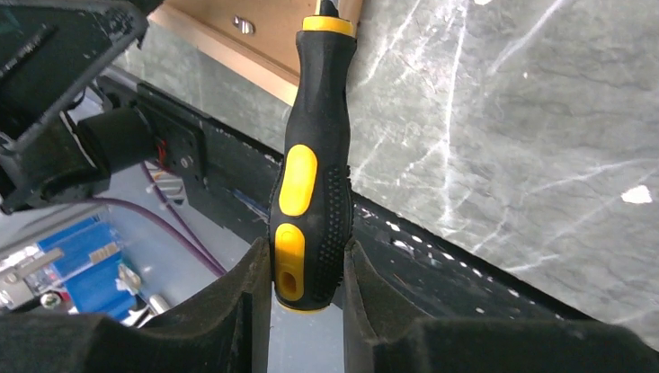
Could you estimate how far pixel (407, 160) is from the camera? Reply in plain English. Approximately 0.234 m.
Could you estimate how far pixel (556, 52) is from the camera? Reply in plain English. Approximately 0.161 m.
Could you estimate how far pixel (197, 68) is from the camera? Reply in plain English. Approximately 0.336 m.
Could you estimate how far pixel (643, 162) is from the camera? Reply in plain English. Approximately 0.158 m.
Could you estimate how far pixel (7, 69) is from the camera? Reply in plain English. Approximately 0.165 m.
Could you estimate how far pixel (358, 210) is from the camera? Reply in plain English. Approximately 0.281 m.
